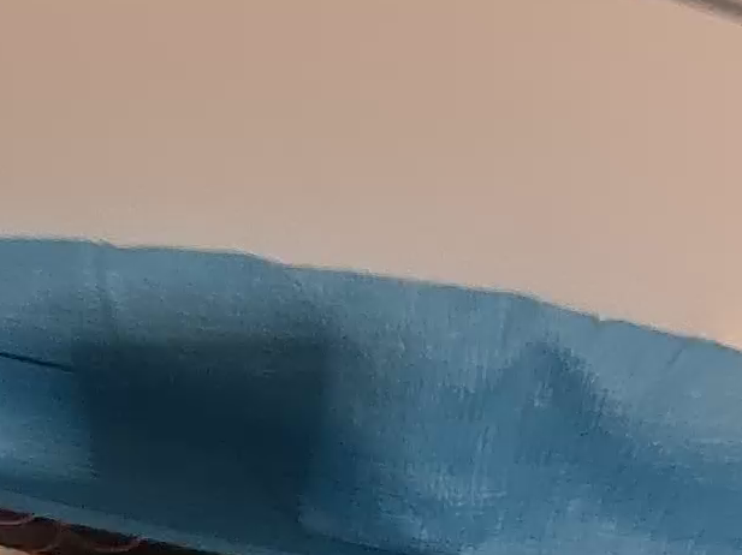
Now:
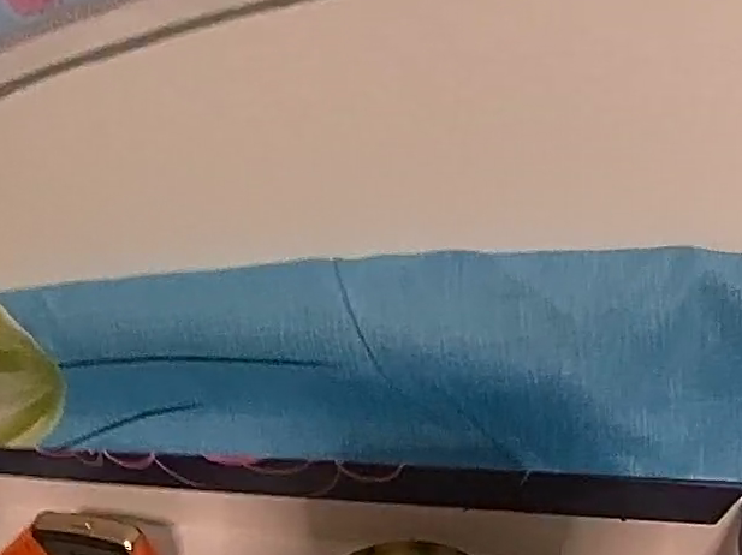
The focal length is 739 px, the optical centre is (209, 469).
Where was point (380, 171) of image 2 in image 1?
[171, 150]
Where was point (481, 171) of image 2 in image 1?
[295, 169]
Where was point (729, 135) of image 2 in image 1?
[613, 183]
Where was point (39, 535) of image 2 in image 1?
out of view
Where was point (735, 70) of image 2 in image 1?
[643, 113]
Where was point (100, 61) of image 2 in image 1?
out of view
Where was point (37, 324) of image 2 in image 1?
out of view
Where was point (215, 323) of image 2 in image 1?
out of view
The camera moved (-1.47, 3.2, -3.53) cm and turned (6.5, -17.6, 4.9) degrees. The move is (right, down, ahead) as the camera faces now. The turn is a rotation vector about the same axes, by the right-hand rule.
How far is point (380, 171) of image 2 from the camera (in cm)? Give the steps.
Same point in image 1: (171, 150)
Lens distortion: too large to triangulate
Estimated depth ~ 22.2 cm
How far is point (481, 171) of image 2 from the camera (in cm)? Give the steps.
Same point in image 1: (295, 169)
Lens distortion: too large to triangulate
Estimated depth ~ 20.6 cm
